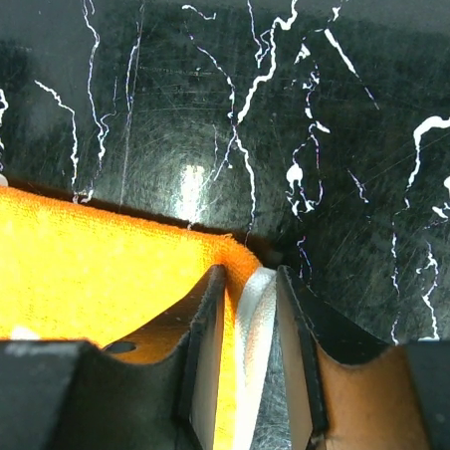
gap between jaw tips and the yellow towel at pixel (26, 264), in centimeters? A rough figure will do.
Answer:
around 10 cm
